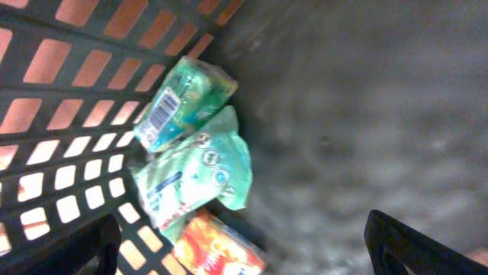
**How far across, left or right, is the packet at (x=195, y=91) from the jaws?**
Left 0.033 m

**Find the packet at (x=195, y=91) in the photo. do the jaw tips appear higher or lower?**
Lower

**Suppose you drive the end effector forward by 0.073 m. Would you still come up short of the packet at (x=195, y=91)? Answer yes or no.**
Yes

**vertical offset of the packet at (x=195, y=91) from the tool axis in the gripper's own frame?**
Up 0.025 m

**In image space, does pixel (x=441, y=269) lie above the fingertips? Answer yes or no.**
No

